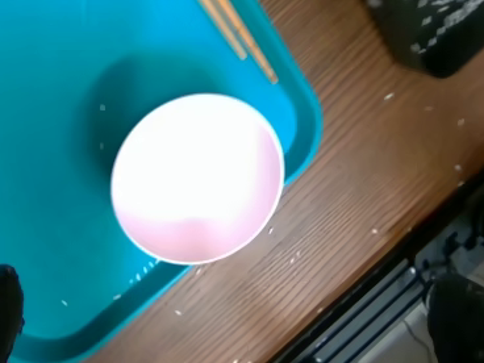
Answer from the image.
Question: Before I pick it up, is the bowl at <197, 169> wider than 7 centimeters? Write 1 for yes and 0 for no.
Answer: 1

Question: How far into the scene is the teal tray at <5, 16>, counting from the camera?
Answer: About 26.8 centimeters.

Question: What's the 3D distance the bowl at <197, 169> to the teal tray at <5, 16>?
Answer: About 16.0 centimeters.

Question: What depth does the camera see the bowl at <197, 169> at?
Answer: About 30.9 centimeters.

